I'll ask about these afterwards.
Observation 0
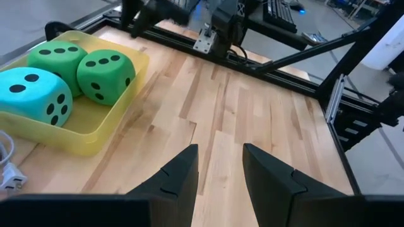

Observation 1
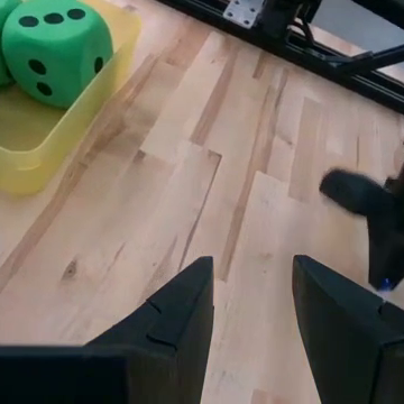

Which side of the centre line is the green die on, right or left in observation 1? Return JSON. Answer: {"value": "left"}
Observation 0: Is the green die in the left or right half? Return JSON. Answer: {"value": "left"}
